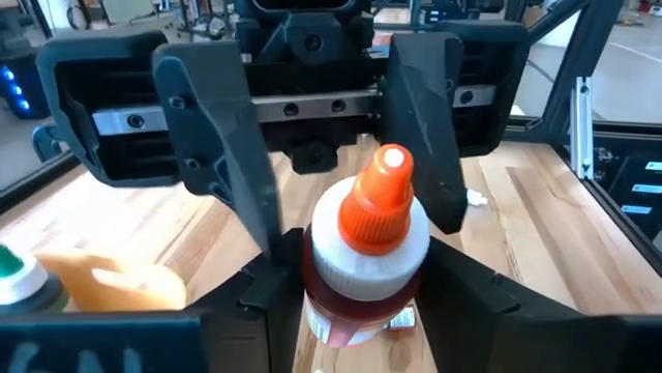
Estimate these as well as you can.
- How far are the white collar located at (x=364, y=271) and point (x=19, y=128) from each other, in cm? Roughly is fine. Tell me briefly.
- From the white collar located at (x=364, y=271) to point (x=19, y=128) it is 350 cm.
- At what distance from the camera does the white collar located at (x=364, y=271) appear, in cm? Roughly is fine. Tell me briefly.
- Looking through the camera, the white collar located at (x=364, y=271) is about 8 cm away.
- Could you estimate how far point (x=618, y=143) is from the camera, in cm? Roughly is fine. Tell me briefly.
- The range from the camera to point (x=618, y=143) is 54 cm.
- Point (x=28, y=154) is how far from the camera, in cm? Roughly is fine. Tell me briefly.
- Point (x=28, y=154) is at a depth of 222 cm.
